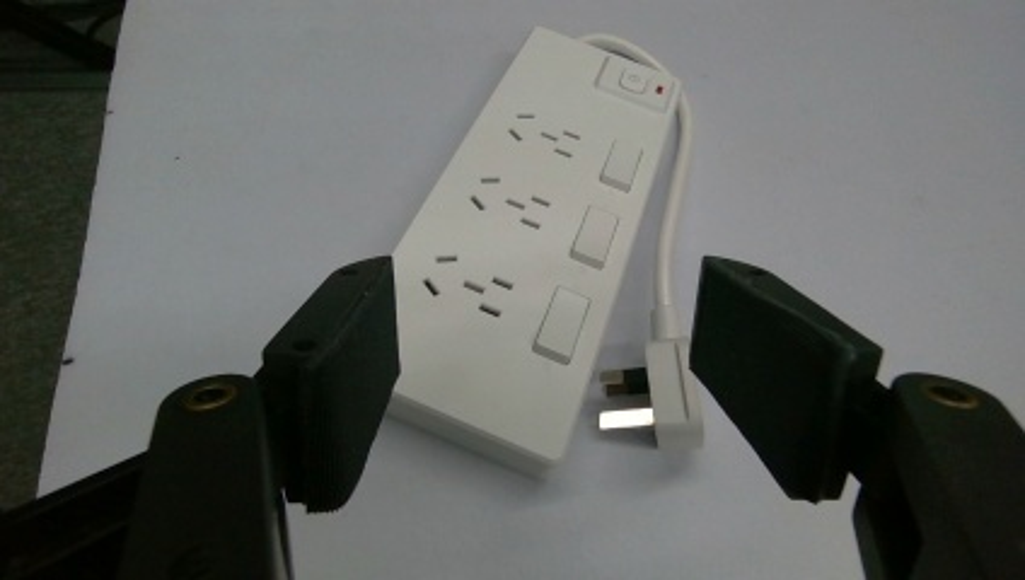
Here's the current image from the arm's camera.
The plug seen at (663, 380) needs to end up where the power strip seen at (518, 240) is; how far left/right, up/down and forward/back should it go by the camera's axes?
5.0 cm to the left, 5.1 cm up, 2.8 cm forward
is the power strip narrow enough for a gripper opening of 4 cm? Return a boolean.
false
